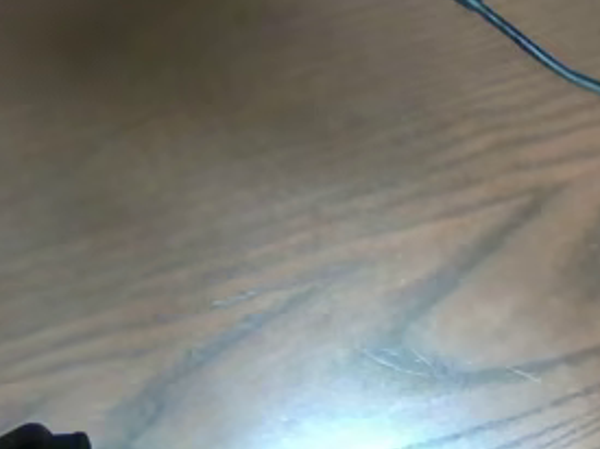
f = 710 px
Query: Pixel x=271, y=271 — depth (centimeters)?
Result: 28.4 cm
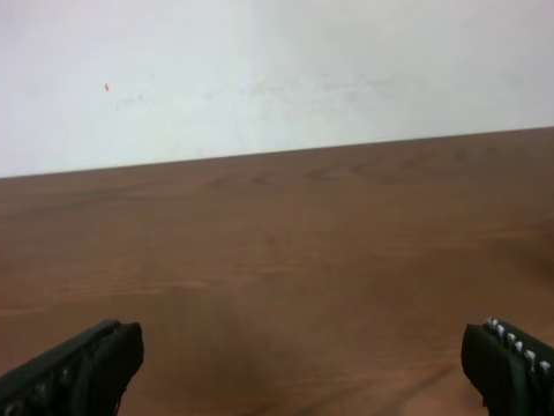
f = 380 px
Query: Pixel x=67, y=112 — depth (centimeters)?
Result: 72.8 cm
